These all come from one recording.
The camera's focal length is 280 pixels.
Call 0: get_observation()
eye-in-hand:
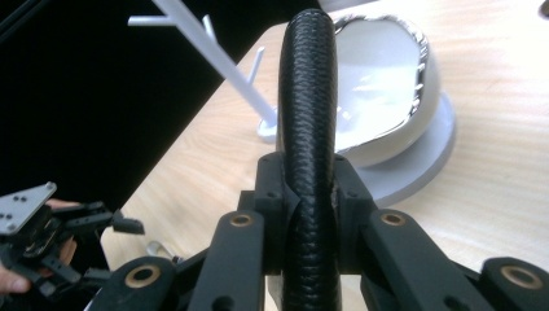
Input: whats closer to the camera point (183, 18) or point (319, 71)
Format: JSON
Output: {"answer": "point (319, 71)"}
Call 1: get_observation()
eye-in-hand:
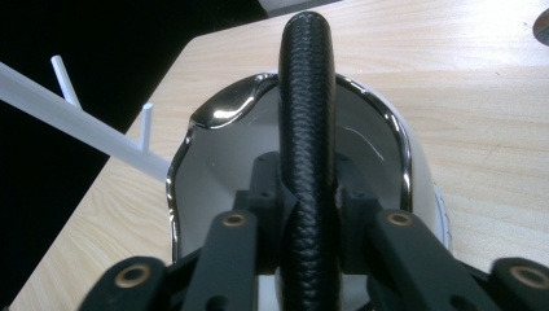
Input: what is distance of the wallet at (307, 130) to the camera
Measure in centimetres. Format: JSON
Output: {"answer_cm": 8.8}
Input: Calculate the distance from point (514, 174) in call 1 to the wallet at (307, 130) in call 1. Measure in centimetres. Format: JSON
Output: {"answer_cm": 15.2}
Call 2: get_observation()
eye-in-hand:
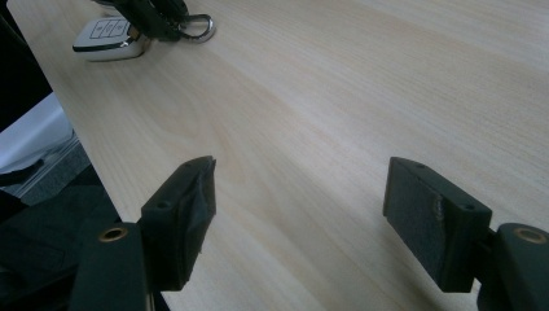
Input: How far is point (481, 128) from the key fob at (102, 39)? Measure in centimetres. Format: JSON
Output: {"answer_cm": 25.7}
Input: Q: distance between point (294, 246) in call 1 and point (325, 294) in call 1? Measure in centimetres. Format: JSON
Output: {"answer_cm": 1.5}
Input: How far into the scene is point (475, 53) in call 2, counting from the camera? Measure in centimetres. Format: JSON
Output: {"answer_cm": 14.0}
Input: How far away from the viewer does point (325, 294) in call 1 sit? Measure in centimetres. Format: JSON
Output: {"answer_cm": 7.5}
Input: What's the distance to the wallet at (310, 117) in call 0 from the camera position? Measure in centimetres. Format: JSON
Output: {"answer_cm": 9.0}
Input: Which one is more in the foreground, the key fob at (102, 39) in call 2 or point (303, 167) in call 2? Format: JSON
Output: {"answer": "point (303, 167) in call 2"}
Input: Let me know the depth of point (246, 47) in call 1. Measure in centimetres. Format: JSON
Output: {"answer_cm": 41.7}
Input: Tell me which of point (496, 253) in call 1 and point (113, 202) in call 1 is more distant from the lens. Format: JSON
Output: {"answer": "point (113, 202) in call 1"}
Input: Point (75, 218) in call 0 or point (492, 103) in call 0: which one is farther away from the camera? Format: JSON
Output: {"answer": "point (75, 218) in call 0"}
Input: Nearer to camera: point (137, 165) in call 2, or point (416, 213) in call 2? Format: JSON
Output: {"answer": "point (416, 213) in call 2"}
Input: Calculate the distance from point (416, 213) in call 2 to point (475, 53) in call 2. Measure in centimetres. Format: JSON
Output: {"answer_cm": 10.8}
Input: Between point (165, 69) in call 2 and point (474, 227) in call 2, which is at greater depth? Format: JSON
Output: {"answer": "point (165, 69) in call 2"}
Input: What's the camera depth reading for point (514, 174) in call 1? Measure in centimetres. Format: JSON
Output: {"answer_cm": 16.3}
